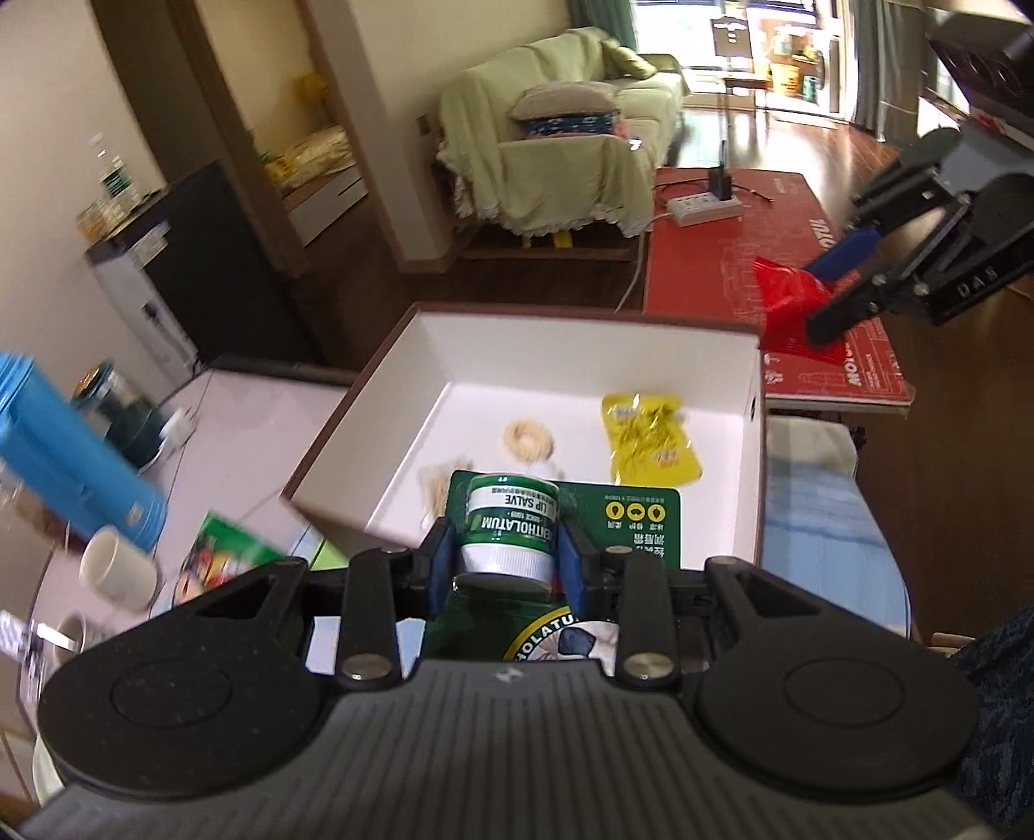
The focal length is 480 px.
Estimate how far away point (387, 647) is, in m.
0.065
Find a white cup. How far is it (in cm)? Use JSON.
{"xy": [116, 570], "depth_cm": 39.1}
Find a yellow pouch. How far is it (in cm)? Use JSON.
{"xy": [651, 453], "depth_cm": 42.9}
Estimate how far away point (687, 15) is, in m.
3.084
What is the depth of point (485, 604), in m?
0.147
